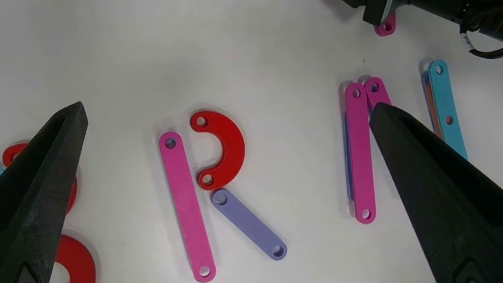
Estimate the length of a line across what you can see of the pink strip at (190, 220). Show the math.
True span ≈ 13.1 cm
Endpoints: (168, 132), (206, 281)
Apparent span = √((206 − 168)² + (281 − 132)²) = 154 px
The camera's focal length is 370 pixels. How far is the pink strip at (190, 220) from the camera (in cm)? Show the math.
Depth = focal length × true span ÷ apparent span = 370 × 13.1 ÷ 154 = 31.5 cm
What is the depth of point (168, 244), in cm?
31.6
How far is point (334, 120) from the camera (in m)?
0.343
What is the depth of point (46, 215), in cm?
9.0
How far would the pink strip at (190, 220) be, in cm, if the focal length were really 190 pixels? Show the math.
Depth = focal length × true span ÷ apparent span = 190 × 13.1 ÷ 154 = 16.2 cm
